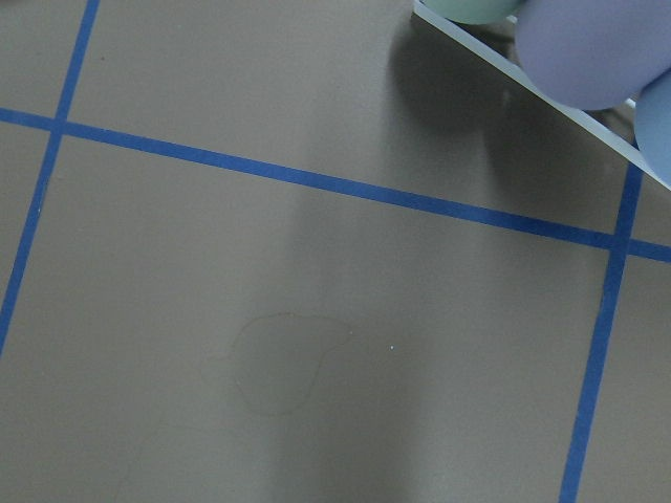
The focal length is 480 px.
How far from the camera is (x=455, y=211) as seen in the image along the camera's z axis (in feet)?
1.045

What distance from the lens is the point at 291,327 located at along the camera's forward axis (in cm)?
32.6

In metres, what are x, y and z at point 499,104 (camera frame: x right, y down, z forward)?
(0.108, -0.096, 0.320)

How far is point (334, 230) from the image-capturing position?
1.075ft

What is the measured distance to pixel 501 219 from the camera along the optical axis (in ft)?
1.031

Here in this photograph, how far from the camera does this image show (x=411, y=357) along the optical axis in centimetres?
31.5

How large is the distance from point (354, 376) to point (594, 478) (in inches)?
6.26

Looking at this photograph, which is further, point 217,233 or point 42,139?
point 42,139

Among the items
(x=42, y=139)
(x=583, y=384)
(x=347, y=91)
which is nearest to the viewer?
(x=583, y=384)

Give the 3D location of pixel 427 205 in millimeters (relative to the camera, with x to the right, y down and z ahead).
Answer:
(61, -29, 321)

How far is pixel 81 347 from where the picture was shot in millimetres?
344

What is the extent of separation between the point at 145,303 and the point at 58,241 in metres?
0.082

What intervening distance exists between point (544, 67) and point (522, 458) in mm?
231

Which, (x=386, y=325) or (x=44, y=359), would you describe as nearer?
(x=386, y=325)

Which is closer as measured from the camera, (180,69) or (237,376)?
(237,376)

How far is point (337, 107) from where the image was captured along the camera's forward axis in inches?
13.13

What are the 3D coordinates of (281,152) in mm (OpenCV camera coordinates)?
(-38, -68, 336)

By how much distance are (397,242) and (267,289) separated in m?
0.094

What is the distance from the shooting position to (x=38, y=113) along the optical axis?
1.188 feet

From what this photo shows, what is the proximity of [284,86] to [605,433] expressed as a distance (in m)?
0.307

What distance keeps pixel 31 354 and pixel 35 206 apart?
0.354 feet

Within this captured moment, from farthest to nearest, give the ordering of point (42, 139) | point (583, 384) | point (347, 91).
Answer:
1. point (42, 139)
2. point (347, 91)
3. point (583, 384)

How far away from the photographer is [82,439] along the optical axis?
33.9 centimetres
